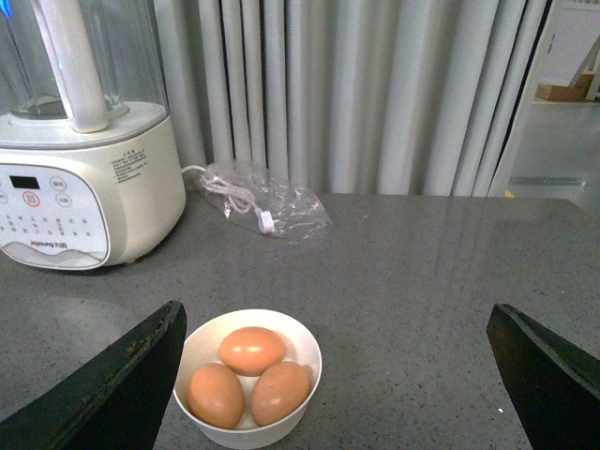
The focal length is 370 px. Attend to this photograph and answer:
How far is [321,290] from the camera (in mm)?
446

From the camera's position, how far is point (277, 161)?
2.162 ft

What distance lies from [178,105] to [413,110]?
38.0 cm

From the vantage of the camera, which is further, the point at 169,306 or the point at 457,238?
the point at 457,238

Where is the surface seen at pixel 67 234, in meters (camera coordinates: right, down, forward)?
(-0.260, 0.006, 0.415)

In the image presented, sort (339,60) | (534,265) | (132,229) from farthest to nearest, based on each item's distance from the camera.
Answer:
1. (339,60)
2. (534,265)
3. (132,229)

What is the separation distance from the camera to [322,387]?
33.0 cm

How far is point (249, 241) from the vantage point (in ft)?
1.768

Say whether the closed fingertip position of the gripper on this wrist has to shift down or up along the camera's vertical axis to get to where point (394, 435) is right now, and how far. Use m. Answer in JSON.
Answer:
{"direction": "down", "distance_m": 0.140}

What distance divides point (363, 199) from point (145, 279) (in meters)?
0.381

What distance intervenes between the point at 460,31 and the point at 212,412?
592 millimetres

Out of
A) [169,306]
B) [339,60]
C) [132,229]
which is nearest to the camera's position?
[169,306]

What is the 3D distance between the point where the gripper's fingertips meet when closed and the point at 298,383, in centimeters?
21.1

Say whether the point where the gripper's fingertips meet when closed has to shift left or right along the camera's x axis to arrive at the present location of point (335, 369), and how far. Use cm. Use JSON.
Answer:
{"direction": "right", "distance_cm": 2.4}

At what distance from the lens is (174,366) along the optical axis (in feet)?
0.309

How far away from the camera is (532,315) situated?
40.9 cm

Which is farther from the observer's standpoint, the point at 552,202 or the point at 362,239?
the point at 552,202

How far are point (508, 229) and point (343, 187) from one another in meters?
0.281

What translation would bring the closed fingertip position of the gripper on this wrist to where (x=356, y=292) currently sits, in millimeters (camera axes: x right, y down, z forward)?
(59, 51, 342)

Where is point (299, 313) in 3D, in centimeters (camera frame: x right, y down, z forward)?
(-0.1, 9.2, 41.1)

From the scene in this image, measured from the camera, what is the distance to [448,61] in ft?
1.915

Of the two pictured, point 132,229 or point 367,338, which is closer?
point 367,338

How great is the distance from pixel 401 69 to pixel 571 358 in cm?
58.5

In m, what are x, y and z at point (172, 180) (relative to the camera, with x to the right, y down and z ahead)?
(-0.176, -0.068, 0.511)

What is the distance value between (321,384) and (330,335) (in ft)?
0.198

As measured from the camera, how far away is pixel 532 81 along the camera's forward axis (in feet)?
1.877

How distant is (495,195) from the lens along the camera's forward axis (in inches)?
26.77
